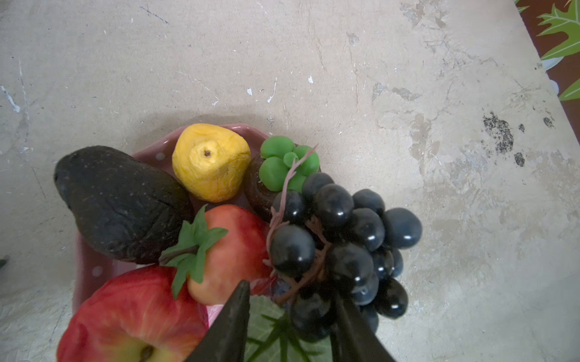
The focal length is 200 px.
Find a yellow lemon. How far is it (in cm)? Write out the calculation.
Position in the image: (210, 163)
Opposite edges: (195, 196), (223, 127)
Span in pixels = √((223 - 195)² + (196 - 127)²) = 74 px
Real span ≈ 5.0 cm
Depth = focal length · real span / span in pixels = 200 · 5.0 / 74 = 13.5 cm
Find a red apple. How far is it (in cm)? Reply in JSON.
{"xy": [131, 316], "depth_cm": 9.8}
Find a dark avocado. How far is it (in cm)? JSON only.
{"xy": [122, 204], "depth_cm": 11.3}
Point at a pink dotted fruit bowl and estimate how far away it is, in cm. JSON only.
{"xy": [91, 272], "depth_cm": 14.1}
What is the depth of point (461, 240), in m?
0.235
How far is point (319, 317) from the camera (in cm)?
7.6
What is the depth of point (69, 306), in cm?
15.2
